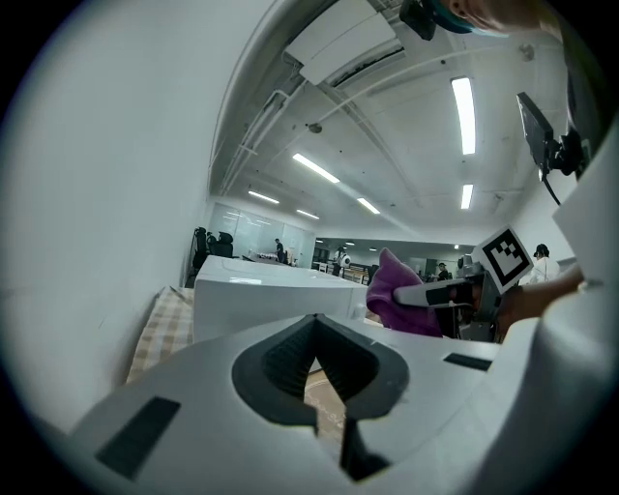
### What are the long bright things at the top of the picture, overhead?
They are ceiling lights.

### What depth would a depth sensor at the camera report for the spot @ column 261, row 295? Tell me briefly.
It's about 24 centimetres away.

### Estimate the camera's range to pixel column 343, row 110. Tell me briefly.
It's 180 centimetres away.

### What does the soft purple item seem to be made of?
Fabric

### depth from camera for the cloth @ column 388, row 296
Tell me briefly.
Close to 19 centimetres.

### Pixel column 242, row 141 vs pixel column 337, row 235, which is nearer the lens? Tell me briefly.
I'd say pixel column 242, row 141.

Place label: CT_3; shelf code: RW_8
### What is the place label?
CT_3

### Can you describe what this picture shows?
A fisheye view of a bright indoor room shows dark gripper jaws in front, another gripper with a square black-and-white marker holding something purple, a white boxy object, and people in the background.

